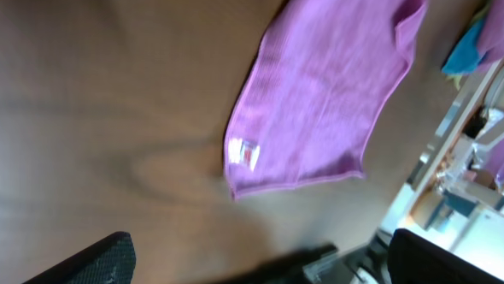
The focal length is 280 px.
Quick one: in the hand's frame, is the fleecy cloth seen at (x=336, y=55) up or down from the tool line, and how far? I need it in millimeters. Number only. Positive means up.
26
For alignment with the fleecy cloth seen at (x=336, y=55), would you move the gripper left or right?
right
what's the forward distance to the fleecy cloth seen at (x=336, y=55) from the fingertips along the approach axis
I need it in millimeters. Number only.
252
